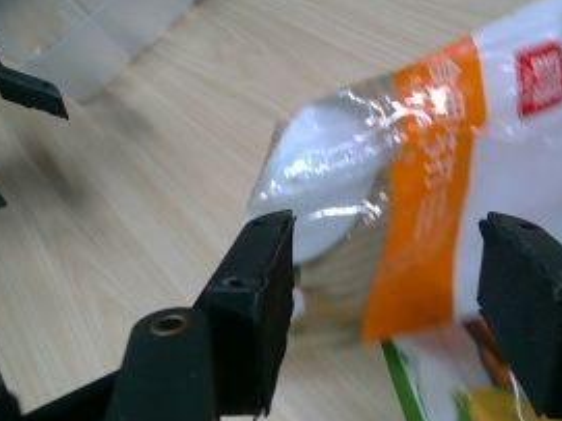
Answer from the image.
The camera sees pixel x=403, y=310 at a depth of 6.0 in.
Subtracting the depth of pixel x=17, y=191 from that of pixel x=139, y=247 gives -3.3 in.
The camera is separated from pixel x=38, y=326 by 11.5 in.
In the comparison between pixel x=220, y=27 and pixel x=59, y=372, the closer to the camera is pixel x=59, y=372.
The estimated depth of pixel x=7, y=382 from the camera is 11.0 in.
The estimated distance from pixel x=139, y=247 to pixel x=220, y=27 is 7.8 in.
